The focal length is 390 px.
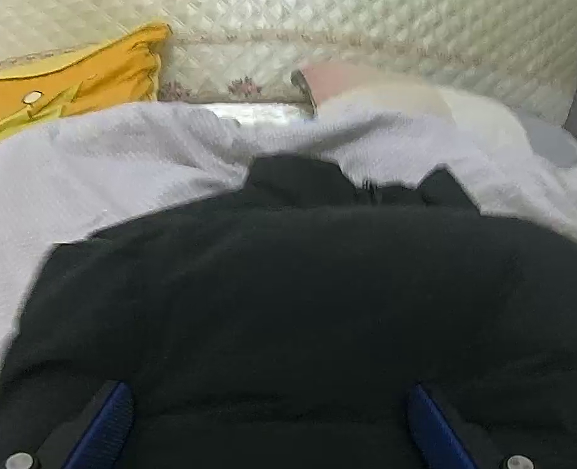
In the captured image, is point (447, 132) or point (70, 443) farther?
point (447, 132)

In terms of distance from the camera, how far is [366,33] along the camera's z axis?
73.4 cm

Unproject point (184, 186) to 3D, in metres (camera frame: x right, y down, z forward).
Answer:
(-0.089, -0.042, 0.320)

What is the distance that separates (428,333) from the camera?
0.127 meters

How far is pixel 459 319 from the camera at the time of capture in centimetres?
12.8

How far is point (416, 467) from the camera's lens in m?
0.096

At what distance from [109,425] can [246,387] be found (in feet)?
0.150

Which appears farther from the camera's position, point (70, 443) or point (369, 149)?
point (369, 149)

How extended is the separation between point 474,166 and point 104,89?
1.877ft

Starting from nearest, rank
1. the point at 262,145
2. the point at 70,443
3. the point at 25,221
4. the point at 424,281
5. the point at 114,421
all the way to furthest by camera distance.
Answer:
the point at 70,443, the point at 114,421, the point at 424,281, the point at 25,221, the point at 262,145

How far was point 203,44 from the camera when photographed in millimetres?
719

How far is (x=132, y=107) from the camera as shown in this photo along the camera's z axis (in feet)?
1.176

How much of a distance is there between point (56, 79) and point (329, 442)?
74.9 cm

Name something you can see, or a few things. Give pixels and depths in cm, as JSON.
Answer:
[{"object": "yellow pillow", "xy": [41, 100], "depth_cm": 54.7}, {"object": "large black puffer jacket", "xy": [323, 306], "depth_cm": 12.9}]

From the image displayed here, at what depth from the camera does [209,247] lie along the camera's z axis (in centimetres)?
14.4

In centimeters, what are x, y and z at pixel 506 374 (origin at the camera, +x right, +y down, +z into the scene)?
(8.1, 4.8, 11.8)

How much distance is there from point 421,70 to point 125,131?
690mm

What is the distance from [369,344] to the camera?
0.410 ft
